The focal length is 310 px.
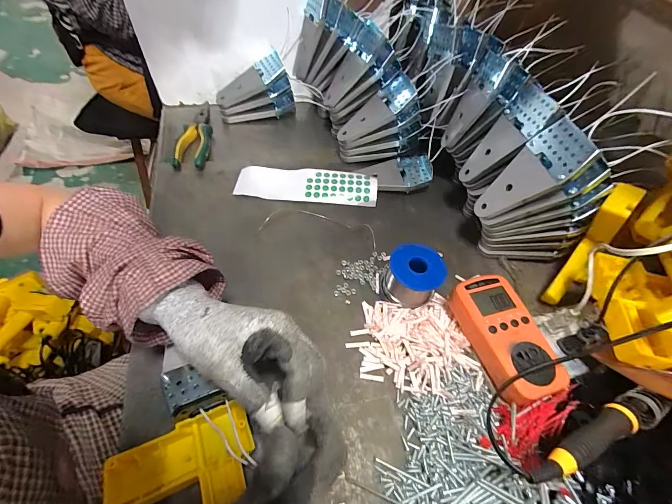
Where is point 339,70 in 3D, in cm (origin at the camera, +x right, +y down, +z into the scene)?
(0.7, -31.2, 53.5)

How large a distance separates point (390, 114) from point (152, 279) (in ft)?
1.346

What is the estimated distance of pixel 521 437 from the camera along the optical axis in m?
0.295

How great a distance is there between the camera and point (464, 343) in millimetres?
345

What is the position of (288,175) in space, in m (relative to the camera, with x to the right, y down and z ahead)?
(-0.077, -0.124, 0.504)

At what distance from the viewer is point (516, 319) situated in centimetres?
32.7

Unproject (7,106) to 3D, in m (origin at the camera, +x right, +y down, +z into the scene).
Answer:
(-1.837, -0.817, 1.746)

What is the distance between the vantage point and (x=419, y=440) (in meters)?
0.312

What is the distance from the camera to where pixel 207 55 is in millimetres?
548

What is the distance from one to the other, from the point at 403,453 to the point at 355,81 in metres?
0.525

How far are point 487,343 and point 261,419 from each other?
228 mm

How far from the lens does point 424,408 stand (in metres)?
0.326

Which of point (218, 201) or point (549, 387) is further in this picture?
point (218, 201)

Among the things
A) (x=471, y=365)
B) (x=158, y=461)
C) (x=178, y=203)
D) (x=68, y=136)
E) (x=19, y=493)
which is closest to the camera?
(x=19, y=493)

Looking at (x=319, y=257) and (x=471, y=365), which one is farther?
(x=319, y=257)

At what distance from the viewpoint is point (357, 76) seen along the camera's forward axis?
1.668 ft

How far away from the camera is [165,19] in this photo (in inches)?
19.58

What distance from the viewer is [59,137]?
5.389ft

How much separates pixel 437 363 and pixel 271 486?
0.215 m

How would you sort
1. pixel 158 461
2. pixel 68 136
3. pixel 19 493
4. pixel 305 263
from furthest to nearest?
pixel 68 136 > pixel 305 263 > pixel 158 461 > pixel 19 493

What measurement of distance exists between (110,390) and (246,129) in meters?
0.496

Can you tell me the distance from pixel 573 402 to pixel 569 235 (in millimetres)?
212

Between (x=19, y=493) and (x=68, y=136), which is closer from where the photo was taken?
(x=19, y=493)
